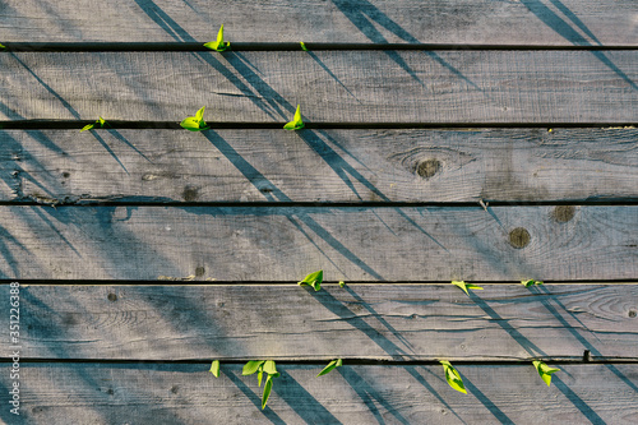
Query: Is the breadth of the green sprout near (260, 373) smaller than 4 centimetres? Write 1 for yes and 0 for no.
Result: 0
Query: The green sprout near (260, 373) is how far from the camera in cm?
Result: 73.4
